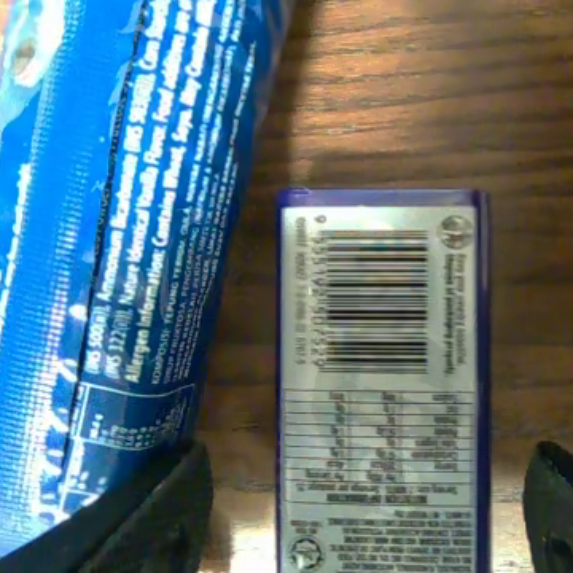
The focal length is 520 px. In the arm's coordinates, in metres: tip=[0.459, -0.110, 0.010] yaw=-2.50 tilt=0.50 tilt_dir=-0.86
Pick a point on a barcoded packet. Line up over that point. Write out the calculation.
Barcoded packet: pixel (384, 319)
Spot straight below the gripper: (359, 470)
Gap right in the picture ≈ 0.005 m
Gap up in the picture ≈ 0.028 m
Picture right, in the arm's axes = (cos(yaw), sin(yaw)) = (cos(-2.50), sin(-2.50)) = (-0.801, -0.598)
Picture up, in the arm's axes = (-sin(yaw), cos(yaw)) = (0.598, -0.801)
Move = gap right × picture right + gap up × picture up = 0.005 × (-0.801, -0.598) + 0.028 × (0.598, -0.801) = (0.013, -0.025) m
New position = tip + move = (0.459, -0.110) + (0.013, -0.025) = (0.472, -0.135) m
Length of the move = √(0.013² + (-0.025)²) = 0.028 m
Lined up already (within 0.02 m)? 0.028 ≥ 0.02, so no
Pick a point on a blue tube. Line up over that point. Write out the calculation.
Blue tube: pixel (89, 287)
Spot straight below the gripper: (359, 470)
Gap right in the picture ≈ -0.038 m
Gap up in the picture ≈ 0.032 m
Picture right, in the arm's axes = (cos(yaw), sin(yaw)) = (cos(-2.50), sin(-2.50)) = (-0.801, -0.598)
Picture up, in the arm's axes = (-sin(yaw), cos(yaw)) = (0.598, -0.801)
Move = gap right × picture right + gap up × picture up = -0.038 × (-0.801, -0.598) + 0.032 × (0.598, -0.801) = (0.050, -0.003) m
New position = tip + move = (0.459, -0.110) + (0.050, -0.003) = (0.509, -0.113) m
Length of the move = √(0.050² + (-0.003)²) = 0.050 m
Lined up already (within 0.02 m)? 0.050 ≥ 0.02, so no
